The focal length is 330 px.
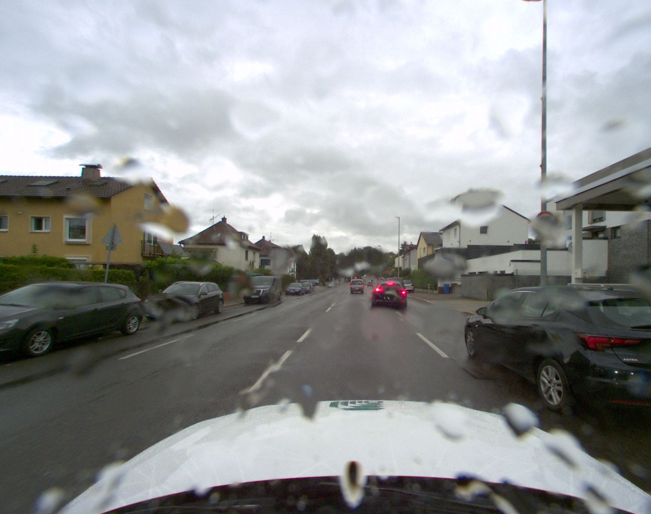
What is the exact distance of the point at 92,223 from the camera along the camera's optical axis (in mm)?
23803

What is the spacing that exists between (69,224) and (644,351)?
2962 cm

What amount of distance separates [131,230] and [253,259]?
1065 inches

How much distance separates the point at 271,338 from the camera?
8944mm

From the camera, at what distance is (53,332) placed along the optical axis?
7534 mm

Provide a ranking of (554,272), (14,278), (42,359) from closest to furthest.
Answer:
(42,359) → (14,278) → (554,272)

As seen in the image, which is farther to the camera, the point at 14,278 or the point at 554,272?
the point at 554,272

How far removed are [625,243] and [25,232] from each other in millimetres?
39409

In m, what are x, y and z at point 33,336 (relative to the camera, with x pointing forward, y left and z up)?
(7.04, 5.83, -1.61)

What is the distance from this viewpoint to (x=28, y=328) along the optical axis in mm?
7004

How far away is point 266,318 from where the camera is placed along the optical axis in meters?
13.8

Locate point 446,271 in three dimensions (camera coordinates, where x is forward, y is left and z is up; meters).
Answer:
(33.96, -13.04, -1.53)

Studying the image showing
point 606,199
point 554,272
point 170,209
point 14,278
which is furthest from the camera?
point 170,209

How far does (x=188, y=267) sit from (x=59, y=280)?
7.34m

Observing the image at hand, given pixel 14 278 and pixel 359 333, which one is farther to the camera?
pixel 14 278

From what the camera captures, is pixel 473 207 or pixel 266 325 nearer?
pixel 266 325

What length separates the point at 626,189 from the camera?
1125 centimetres

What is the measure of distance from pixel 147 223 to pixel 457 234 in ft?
118

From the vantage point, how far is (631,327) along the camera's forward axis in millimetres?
2771

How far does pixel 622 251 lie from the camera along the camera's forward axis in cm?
1943

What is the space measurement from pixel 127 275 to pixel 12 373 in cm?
1112

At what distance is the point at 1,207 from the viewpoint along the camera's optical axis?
80.5ft

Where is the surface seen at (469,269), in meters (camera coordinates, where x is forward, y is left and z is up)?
(33.26, -15.24, -1.32)
